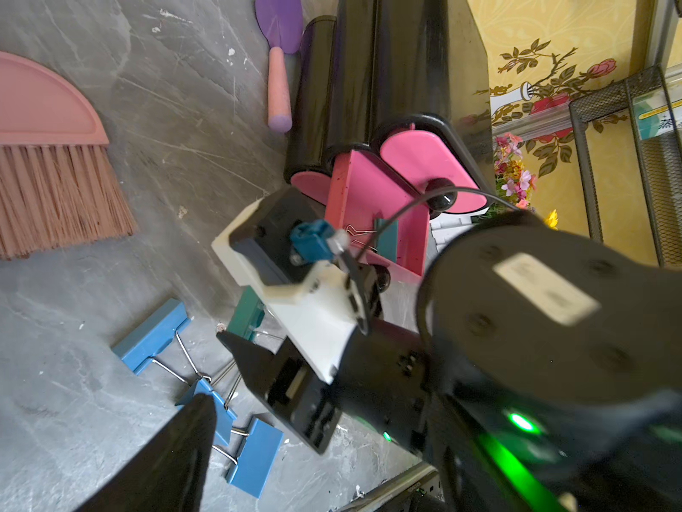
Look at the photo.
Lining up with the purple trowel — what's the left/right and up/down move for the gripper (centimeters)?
The horizontal and vertical correction to target the purple trowel is 5 centimetres left and 16 centimetres up.

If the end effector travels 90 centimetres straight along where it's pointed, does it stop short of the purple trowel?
no

